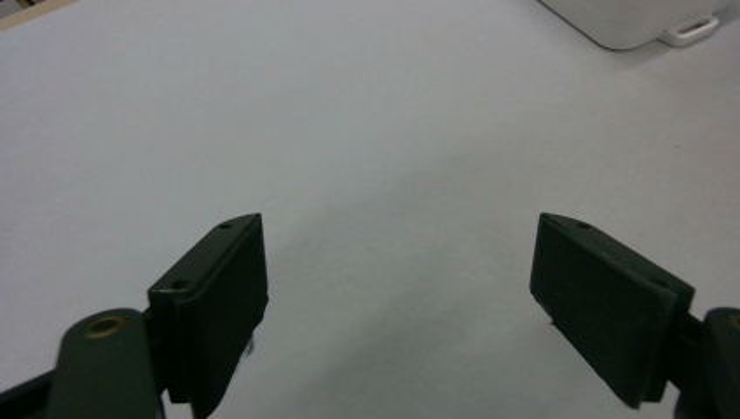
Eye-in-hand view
Measured from the camera, the strip at (637, 21) is 0.166 m away.
The camera sees the point at (349, 105) at a depth of 0.193 m.
Depth-wise, of the point at (391, 395) and the point at (369, 93), the nearer is the point at (391, 395).
The camera sees the point at (604, 362) at a depth of 0.075 m.
